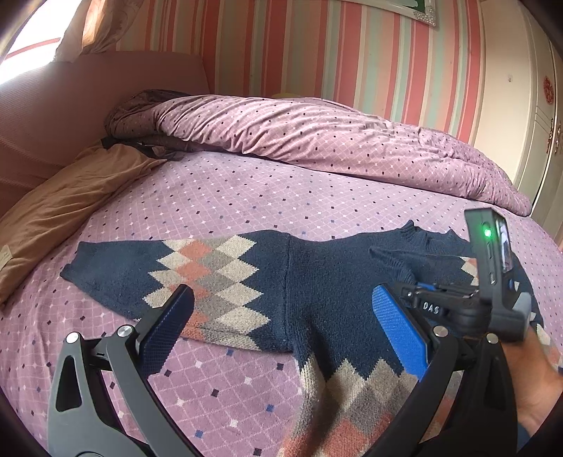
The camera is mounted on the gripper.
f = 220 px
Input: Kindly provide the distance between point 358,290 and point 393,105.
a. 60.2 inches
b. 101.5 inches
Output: a
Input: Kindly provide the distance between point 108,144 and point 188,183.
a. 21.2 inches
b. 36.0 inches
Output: a
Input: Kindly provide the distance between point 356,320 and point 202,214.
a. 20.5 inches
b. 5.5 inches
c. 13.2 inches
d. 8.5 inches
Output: c
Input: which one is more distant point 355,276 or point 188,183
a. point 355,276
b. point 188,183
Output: b
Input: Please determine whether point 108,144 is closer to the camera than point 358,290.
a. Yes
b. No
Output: b
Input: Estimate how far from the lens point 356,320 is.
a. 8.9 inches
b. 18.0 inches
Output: a
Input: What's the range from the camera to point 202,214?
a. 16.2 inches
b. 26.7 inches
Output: a
